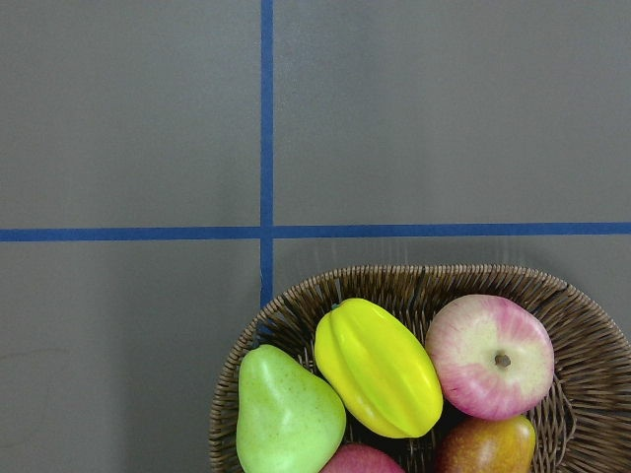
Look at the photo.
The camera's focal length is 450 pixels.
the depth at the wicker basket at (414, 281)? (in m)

The wicker basket at (414, 281) sits about 0.336 metres away.

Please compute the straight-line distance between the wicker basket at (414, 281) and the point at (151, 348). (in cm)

Looks like 21.0 centimetres.

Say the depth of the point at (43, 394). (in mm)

351 millimetres from the camera.

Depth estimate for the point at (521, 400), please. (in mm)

286 millimetres, roughly.

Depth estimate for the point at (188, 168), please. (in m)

The point at (188, 168) sits about 0.372 metres away.

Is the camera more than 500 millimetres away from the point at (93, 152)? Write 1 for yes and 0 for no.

0

